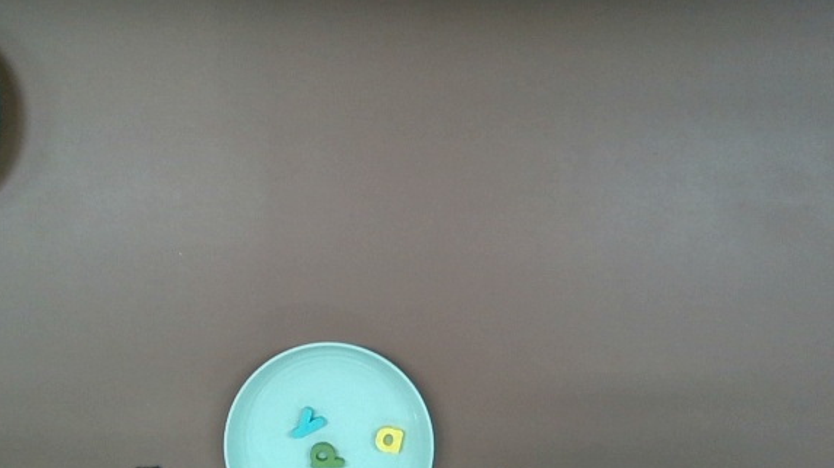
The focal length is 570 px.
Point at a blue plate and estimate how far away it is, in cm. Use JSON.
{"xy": [328, 444], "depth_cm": 54.7}
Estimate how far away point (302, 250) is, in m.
0.547
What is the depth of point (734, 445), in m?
0.542
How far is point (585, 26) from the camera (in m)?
0.536
